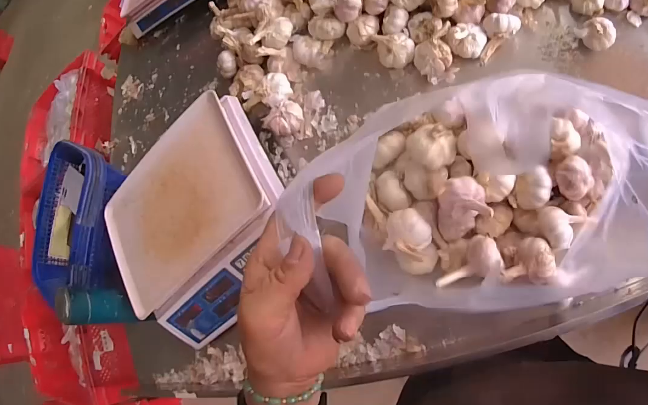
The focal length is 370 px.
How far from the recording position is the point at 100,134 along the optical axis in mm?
1291

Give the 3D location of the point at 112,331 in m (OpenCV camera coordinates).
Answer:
(-0.754, 0.422, 1.074)

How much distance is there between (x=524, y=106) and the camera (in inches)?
10.99

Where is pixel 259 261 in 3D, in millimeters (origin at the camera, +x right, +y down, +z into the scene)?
(-41, 36, 227)

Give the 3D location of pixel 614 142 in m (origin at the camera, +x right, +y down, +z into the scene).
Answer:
(0.334, -0.073, 0.334)

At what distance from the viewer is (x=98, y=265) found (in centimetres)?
65.6

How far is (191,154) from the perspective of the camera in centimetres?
55.2

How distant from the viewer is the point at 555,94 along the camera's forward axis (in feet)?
0.89

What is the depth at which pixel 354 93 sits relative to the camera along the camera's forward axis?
601 mm

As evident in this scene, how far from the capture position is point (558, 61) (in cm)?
47.2

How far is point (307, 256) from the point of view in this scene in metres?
0.20

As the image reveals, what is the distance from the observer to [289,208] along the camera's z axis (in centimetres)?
23.1
